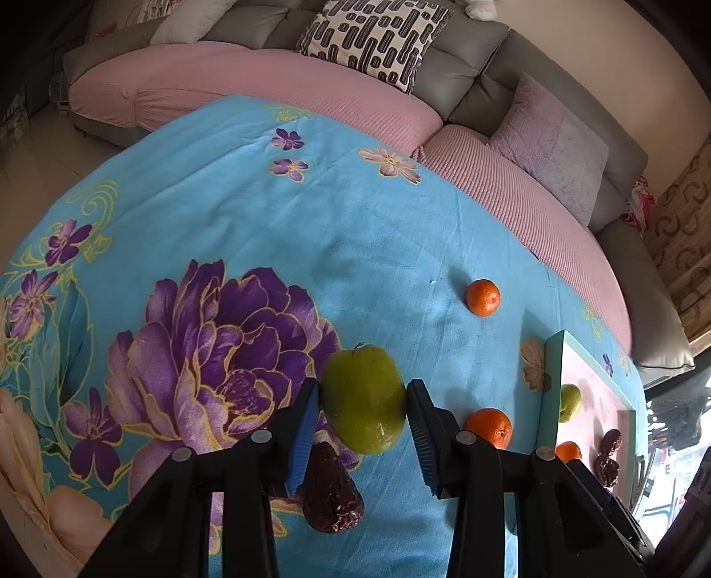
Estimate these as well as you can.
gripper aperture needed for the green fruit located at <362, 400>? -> 3.5 cm.
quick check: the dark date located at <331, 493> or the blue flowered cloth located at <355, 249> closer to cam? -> The dark date.
